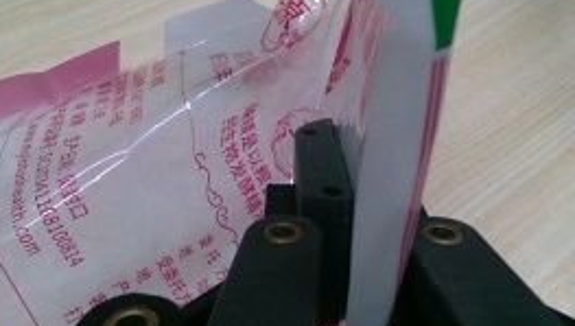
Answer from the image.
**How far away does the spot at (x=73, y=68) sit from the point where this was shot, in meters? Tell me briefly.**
The spot at (x=73, y=68) sits 0.164 meters from the camera.

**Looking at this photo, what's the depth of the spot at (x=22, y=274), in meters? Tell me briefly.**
The z-distance from the camera to the spot at (x=22, y=274) is 0.137 meters.

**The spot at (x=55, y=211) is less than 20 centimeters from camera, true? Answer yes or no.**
Yes

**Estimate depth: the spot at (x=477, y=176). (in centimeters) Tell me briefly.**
The estimated depth of the spot at (x=477, y=176) from the camera is 16.8 centimeters.

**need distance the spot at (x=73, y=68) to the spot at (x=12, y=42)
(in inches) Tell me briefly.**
A string stretched from the spot at (x=73, y=68) to the spot at (x=12, y=42) would measure 1.0 inches.

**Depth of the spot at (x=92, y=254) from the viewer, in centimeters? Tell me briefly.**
Along the camera's viewing axis, the spot at (x=92, y=254) is 13.9 centimeters out.

